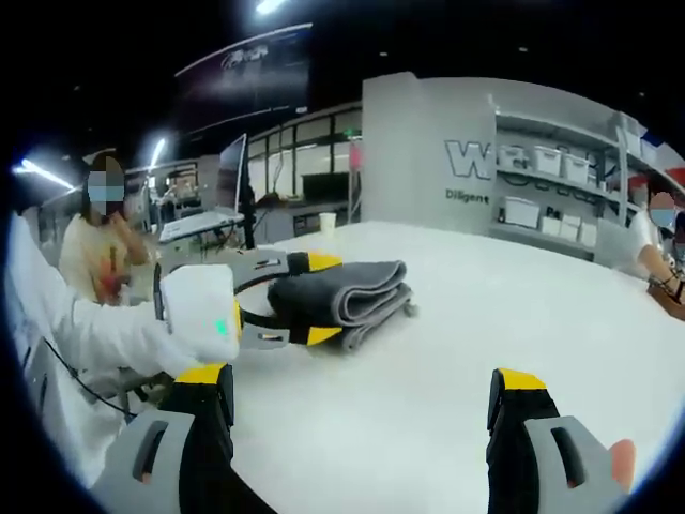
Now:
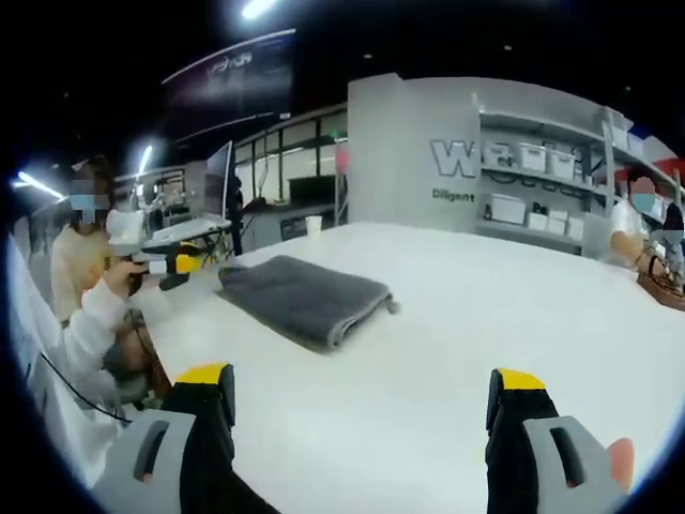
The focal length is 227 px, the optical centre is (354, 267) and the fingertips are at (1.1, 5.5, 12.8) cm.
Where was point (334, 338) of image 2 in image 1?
[350, 342]
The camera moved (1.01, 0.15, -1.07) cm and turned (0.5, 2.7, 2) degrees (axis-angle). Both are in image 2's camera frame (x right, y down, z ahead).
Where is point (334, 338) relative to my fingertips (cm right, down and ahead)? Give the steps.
Match in image 1: (350, 342)
Lens distortion: small
Without the rotation = (350, 342) rotated by (-0.5, -2.7, -2) degrees = (342, 345)
Disparity in x = 342 - 334 = 8 px, too small to triangulate
Estimated depth ≈ 27.7 cm
Right of the camera ≈ -2.6 cm
Down from the camera ≈ 9.1 cm
Offset = (right, down, depth) - fingertips = (-2.6, 9.1, 27.7) - (1.1, 5.5, 12.8) = (-3.7, 3.6, 14.9) cm
Would closing now pinch that exact spot? no
